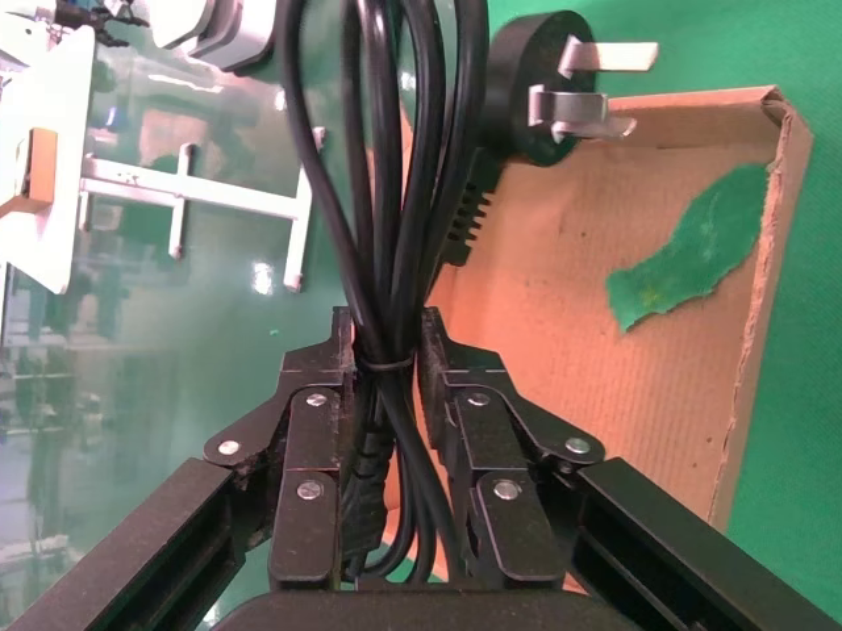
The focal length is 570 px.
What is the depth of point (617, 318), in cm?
29.0
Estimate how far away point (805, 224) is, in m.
0.23
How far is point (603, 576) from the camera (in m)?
0.10
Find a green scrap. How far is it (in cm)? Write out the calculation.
Location: (686, 251)
Opposite edges: (675, 229), (721, 280)
Size in the image = √((721 − 675)² + (280 − 229)²) = 69 px
Physical size ≈ 3.1 cm
Distance from the camera = focal length × physical size ÷ size in the image = 570 × 3.1 ÷ 69 = 25.6 cm
